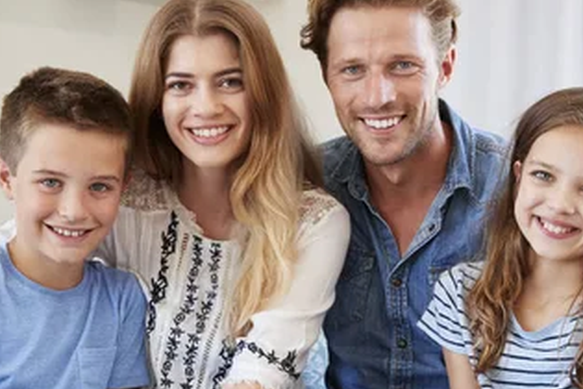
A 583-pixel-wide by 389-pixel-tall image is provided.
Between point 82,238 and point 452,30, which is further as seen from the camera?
point 452,30

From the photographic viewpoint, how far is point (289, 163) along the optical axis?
5.92 ft

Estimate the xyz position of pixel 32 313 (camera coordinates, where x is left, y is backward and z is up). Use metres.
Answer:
(0.34, -1.66, -0.16)

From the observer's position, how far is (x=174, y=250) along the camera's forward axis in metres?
1.79

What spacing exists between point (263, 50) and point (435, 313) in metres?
0.44

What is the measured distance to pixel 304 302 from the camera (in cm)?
173

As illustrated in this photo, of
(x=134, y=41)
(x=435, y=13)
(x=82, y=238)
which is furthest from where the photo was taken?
(x=134, y=41)

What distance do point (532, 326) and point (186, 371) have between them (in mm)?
475

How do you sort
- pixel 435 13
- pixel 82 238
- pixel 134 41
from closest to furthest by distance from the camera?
pixel 82 238
pixel 435 13
pixel 134 41

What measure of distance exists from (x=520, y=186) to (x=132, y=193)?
556mm

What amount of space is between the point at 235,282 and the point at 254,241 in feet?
0.20

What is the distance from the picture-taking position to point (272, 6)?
3.80m

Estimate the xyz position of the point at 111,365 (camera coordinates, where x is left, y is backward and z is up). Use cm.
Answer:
(24, -169, -23)

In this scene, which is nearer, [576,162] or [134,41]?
[576,162]

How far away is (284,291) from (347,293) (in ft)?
0.76

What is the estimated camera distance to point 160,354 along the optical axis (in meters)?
1.73

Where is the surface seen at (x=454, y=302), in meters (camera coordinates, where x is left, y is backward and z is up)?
(-0.23, -1.74, -0.15)

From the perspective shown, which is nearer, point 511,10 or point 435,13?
point 435,13

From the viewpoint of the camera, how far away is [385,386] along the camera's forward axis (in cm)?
189

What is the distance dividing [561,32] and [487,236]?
1728 mm

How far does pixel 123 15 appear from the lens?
347 centimetres

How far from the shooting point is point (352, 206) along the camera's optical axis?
77.3 inches

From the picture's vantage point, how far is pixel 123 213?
1.81m
